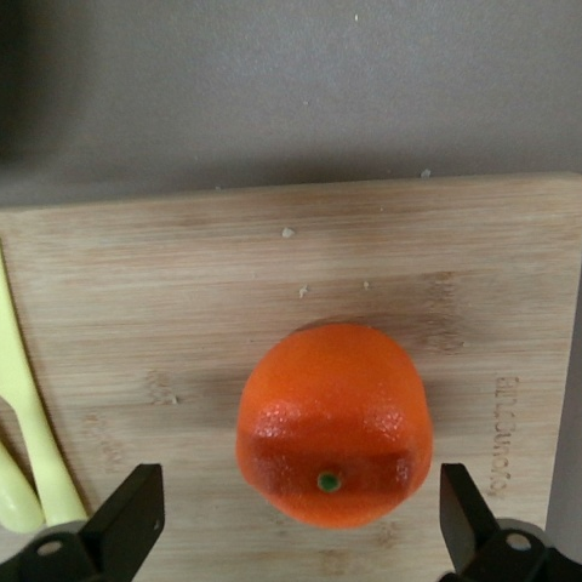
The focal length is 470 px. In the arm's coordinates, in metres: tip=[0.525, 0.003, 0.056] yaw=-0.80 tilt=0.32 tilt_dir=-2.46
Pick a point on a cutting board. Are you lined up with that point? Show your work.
Cutting board: pixel (304, 292)
Where the gripper would land: (302, 473)
Offset right in the image ~ -0.001 m
Offset up in the image ~ 0.047 m
Image right, in the arm's axes = (cos(yaw), sin(yaw)) = (cos(-0.80), sin(-0.80)) = (0.697, -0.717)
Image up, in the arm's axes = (-sin(yaw), cos(yaw)) = (0.717, 0.697)
Move = offset right * image right + offset up * image up = -0.001 * (0.697, -0.717) + 0.047 * (0.717, 0.697) = (0.033, 0.033) m
Target = tip + move = (0.525, 0.003) + (0.033, 0.033) = (0.558, 0.036) m
Length of the move = sqrt(0.033**2 + 0.033**2) = 0.047 m
Lined up (within 0.02 m)? 0.047 >= 0.02, so no
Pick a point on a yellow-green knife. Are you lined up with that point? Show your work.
Yellow-green knife: pixel (9, 364)
Where the gripper would land: (302, 473)
Offset right in the image ~ -0.131 m
Offset up in the image ~ 0.017 m
Image right, in the arm's axes = (cos(yaw), sin(yaw)) = (cos(-0.80), sin(-0.80)) = (0.697, -0.717)
Image up, in the arm's axes = (-sin(yaw), cos(yaw)) = (0.717, 0.697)
Move = offset right * image right + offset up * image up = -0.131 * (0.697, -0.717) + 0.017 * (0.717, 0.697) = (-0.079, 0.106) m
Target = tip + move = (0.525, 0.003) + (-0.079, 0.106) = (0.446, 0.109) m
Length of the move = sqrt((-0.079)**2 + 0.106**2) = 0.132 m
Lined up (within 0.02 m)? 0.132 >= 0.02, so no
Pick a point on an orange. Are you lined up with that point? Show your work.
Orange: pixel (335, 424)
Where the gripper would land: (302, 473)
Offset right in the image ~ 0.012 m
Offset up in the image ~ 0.025 m
Image right, in the arm's axes = (cos(yaw), sin(yaw)) = (cos(-0.80), sin(-0.80)) = (0.697, -0.717)
Image up, in the arm's axes = (-sin(yaw), cos(yaw)) = (0.717, 0.697)
Move = offset right * image right + offset up * image up = 0.012 * (0.697, -0.717) + 0.025 * (0.717, 0.697) = (0.026, 0.009) m
Target = tip + move = (0.525, 0.003) + (0.026, 0.009) = (0.551, 0.012) m
Length of the move = sqrt(0.026**2 + 0.009**2) = 0.028 m
Lined up (within 0.02 m)? 0.028 >= 0.02, so no
